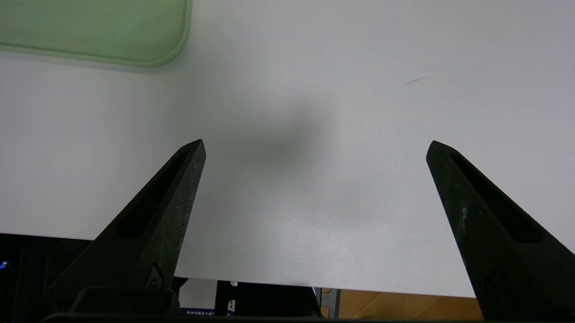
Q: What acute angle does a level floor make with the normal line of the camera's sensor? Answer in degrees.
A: 86
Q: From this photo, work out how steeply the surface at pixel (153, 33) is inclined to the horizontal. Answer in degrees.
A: 0
